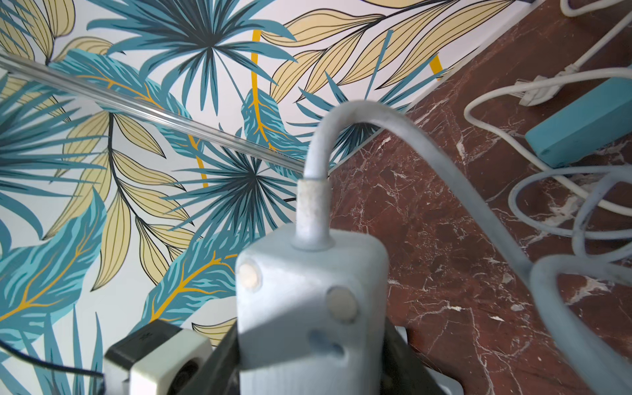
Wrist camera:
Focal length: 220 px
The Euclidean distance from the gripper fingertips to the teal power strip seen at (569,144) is 0.33 m.
